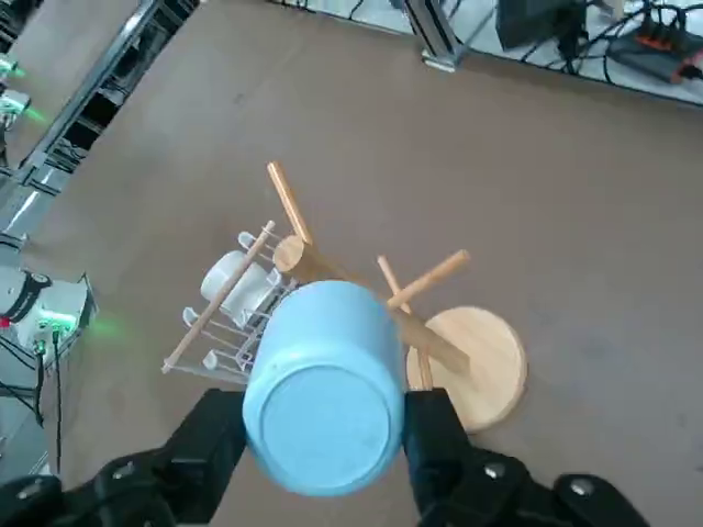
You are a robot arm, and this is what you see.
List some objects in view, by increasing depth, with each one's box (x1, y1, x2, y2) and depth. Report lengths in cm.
1. white mug: [201, 250, 276, 328], 58.5 cm
2. white dish rack: [172, 232, 298, 384], 76.0 cm

